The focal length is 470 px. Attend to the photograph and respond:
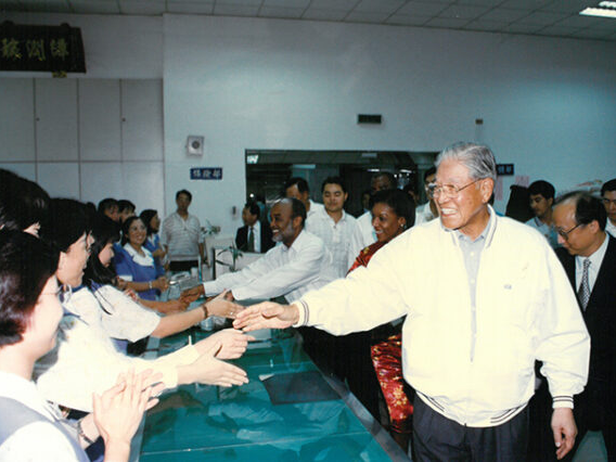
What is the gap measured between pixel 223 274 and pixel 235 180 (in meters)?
3.82

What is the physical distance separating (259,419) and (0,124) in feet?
22.9

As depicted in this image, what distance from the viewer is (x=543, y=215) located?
14.0ft

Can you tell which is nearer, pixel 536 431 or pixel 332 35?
pixel 536 431

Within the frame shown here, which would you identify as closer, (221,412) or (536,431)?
(221,412)

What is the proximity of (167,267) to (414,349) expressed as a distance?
191 inches

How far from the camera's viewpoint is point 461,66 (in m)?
7.48

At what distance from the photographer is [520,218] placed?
4.62 m

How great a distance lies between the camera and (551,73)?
7.81 m

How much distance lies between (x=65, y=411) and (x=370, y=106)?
6.50 meters

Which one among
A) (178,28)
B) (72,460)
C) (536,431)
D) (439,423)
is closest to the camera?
(72,460)

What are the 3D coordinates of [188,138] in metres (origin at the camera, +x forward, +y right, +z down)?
(6.68, -1.70, -1.32)

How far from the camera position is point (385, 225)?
2.52 m

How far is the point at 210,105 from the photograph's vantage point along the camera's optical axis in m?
6.74

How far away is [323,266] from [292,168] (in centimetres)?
413

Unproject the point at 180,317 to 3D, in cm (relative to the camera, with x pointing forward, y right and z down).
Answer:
(219, -59, 40)

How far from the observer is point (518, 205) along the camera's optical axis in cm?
465

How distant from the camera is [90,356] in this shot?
4.55 feet

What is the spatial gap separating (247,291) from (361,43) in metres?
5.55

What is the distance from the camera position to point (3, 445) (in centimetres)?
77

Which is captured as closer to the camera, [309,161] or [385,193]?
[385,193]

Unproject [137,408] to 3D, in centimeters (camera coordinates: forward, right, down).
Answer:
(102, -37, 38)

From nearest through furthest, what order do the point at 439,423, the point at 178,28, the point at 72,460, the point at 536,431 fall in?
1. the point at 72,460
2. the point at 439,423
3. the point at 536,431
4. the point at 178,28
